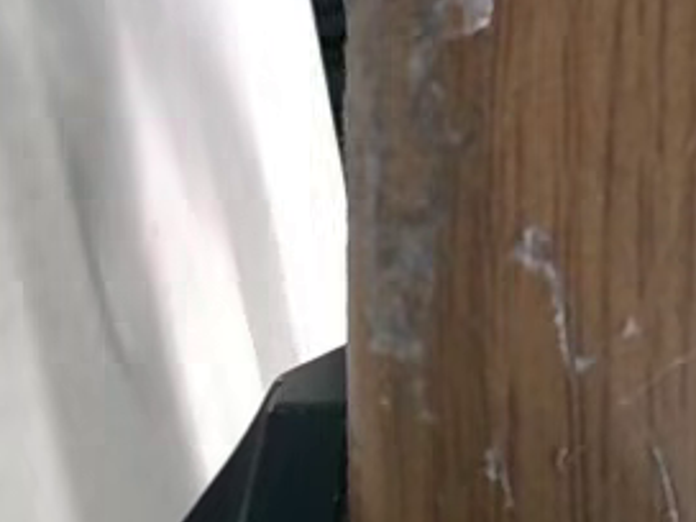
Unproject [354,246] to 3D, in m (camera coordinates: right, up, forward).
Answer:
(0.000, 0.001, 0.062)

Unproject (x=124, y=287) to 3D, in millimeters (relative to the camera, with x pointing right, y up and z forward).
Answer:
(-63, -8, 294)

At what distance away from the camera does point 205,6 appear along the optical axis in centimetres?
42.0

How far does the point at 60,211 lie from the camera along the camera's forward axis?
0.26 metres

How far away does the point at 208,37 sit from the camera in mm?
416

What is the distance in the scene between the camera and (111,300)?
0.934ft

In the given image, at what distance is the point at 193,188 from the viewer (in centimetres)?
36.7

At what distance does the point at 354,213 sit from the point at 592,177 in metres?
0.01

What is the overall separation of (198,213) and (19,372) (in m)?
0.15

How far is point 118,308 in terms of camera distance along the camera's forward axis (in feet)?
0.94

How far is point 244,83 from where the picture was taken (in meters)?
0.46

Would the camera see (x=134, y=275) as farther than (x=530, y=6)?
Yes

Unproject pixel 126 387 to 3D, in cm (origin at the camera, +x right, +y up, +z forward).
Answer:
(-6.1, -3.5, 28.4)

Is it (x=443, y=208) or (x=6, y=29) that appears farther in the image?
(x=6, y=29)

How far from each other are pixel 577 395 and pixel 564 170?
1.3 cm

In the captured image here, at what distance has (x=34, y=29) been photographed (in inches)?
10.53

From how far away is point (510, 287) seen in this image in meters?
0.06

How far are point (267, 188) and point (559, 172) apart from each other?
0.42 m

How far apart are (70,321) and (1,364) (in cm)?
3.7
